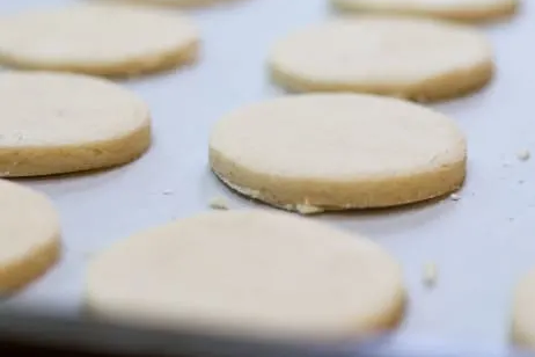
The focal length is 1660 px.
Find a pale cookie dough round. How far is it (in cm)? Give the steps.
Position in the image: (248, 277)
Opposite edges: (88, 272), (403, 284)
Size in the image = √((403 − 88)² + (284 − 272)²) = 315 px
True size ≈ 6.3 cm
Distance = focal length × true size / size in the image = 1660 × 6.3 / 315 = 33.2 cm
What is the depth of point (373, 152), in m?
0.395
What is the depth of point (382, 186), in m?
0.382
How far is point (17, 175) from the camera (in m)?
0.397
